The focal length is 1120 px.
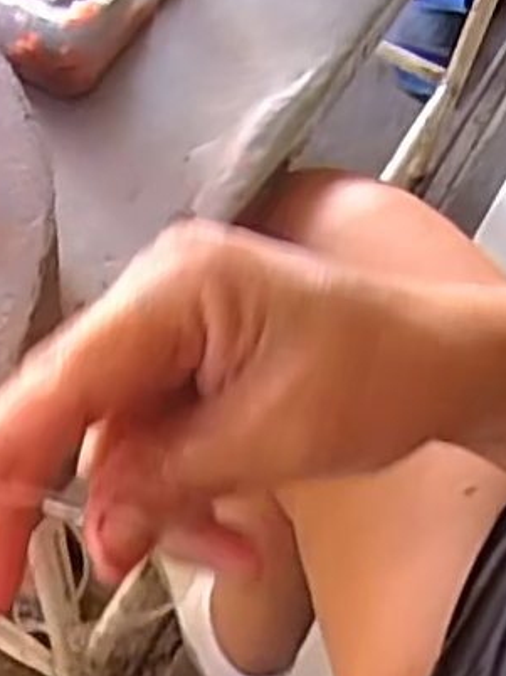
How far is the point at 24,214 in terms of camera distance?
0.426 m

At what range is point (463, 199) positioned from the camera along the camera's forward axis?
146.8 cm

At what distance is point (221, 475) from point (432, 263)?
0.338 metres

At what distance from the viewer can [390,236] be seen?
581 mm

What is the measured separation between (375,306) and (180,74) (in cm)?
36.0

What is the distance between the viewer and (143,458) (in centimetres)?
26.2

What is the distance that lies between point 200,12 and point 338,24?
77 mm

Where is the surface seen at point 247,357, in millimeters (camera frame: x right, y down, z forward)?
(-1, 4, 266)

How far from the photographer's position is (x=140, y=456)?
0.858ft

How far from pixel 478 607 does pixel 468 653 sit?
1.9 cm

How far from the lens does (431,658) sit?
1.732ft

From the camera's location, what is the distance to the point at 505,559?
0.497 meters

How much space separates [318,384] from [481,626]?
263 millimetres

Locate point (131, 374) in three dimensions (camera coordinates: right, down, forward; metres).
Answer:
(-0.028, 0.008, 0.260)

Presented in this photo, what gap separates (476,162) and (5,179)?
1.107 metres

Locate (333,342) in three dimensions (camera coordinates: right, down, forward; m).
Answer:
(0.019, 0.001, 0.271)

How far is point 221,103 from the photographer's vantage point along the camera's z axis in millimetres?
600

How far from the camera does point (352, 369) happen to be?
0.276m
